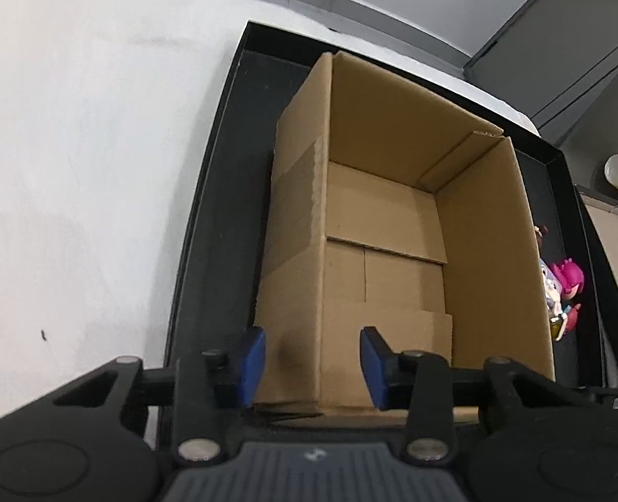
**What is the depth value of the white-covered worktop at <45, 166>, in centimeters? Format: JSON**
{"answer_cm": 22}

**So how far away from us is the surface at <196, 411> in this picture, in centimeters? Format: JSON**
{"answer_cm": 7}

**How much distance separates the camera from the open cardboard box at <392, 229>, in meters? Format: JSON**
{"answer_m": 0.29}

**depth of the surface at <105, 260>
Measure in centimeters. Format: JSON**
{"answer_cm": 22}

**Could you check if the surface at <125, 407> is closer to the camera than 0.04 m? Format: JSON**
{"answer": false}

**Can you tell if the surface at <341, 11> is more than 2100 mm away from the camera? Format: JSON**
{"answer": false}

